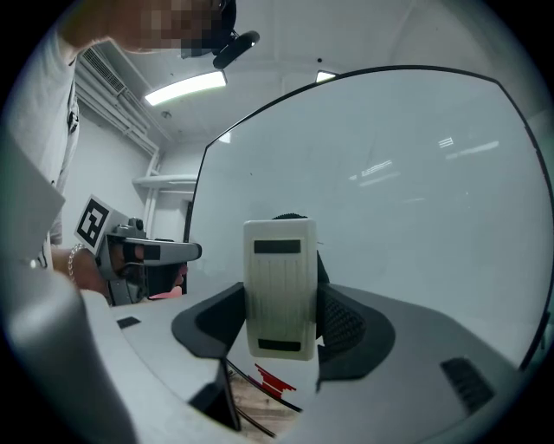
Can you tell how far the spot at pixel x=164, y=226 is from the camera, in millimeters?
Answer: The camera is 2106 mm from the spot at pixel x=164, y=226.
Estimate the camera's range to the spot at pixel x=236, y=254. [millimeters]
Answer: 333 mm or so.
Tell me how far into the scene the spot at pixel x=240, y=135 sits, measured from the camera. [millimeters]
Answer: Looks like 414 mm.
Let me know the depth of the spot at pixel x=271, y=270. [millimeters]
Answer: Roughly 85 mm from the viewpoint.
Distance between the spot at pixel x=351, y=159 and the spot at pixel x=281, y=333 please
[millimeters]
Answer: Just about 259 mm.
The spot at pixel x=281, y=333 or the spot at pixel x=351, y=159, which one's closer?
Answer: The spot at pixel x=281, y=333 is closer to the camera.
distance from camera to the spot at pixel x=202, y=118, in millimeters?
Answer: That's 1787 mm.
